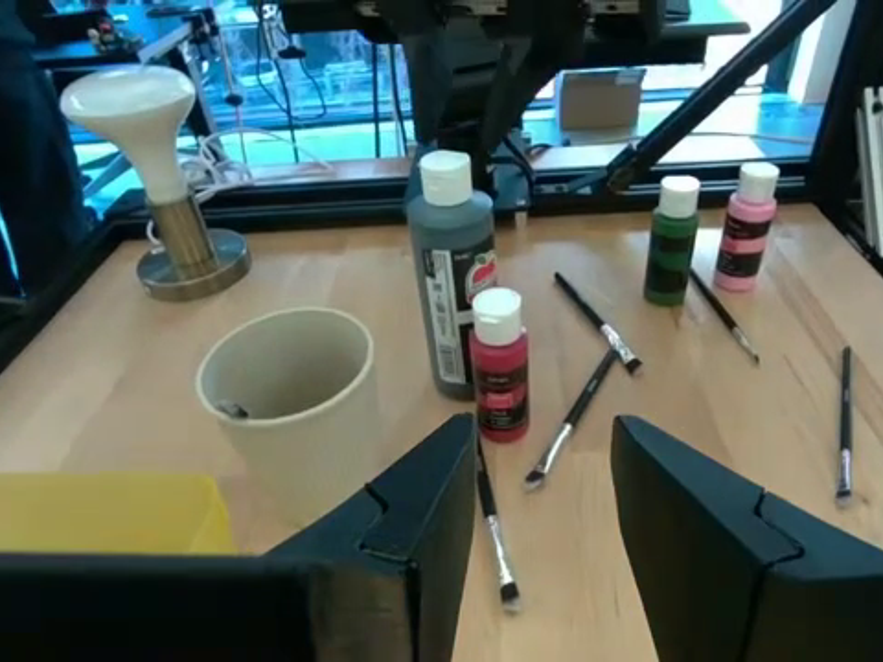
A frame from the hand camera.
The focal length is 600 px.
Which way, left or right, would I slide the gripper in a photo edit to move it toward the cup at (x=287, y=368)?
Left
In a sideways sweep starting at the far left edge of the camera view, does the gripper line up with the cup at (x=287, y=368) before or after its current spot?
Before
